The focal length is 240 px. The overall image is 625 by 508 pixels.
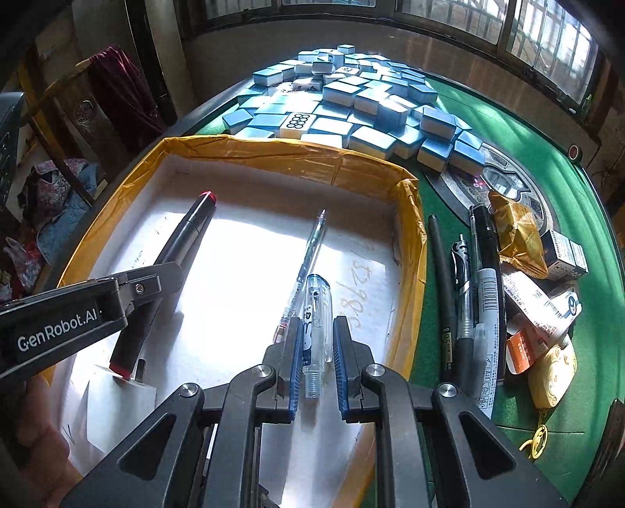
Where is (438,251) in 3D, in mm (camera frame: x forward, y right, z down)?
(164, 94, -10)

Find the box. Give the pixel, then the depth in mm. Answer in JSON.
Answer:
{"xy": [375, 172], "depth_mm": 150}

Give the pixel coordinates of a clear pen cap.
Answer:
(317, 317)

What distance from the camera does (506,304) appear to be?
14.0 cm

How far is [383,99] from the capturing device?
222mm

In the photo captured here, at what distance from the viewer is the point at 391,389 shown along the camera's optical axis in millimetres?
68

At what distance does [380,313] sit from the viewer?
0.455ft

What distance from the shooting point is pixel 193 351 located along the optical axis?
5.00 inches

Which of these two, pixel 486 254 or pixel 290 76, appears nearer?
pixel 486 254

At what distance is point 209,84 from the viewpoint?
119.6 centimetres

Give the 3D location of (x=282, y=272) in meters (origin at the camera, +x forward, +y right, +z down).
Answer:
(0.152, -0.020, 0.004)

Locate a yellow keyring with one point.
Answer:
(553,371)

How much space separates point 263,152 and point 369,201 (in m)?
0.09

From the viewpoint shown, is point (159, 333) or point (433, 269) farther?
point (433, 269)

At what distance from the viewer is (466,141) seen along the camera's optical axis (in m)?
0.22

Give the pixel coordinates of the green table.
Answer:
(520, 129)

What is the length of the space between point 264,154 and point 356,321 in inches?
5.36

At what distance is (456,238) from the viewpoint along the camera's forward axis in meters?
0.18

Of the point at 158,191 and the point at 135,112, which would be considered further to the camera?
the point at 135,112

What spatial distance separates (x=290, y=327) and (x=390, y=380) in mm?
52

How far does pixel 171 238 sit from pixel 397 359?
0.15 metres
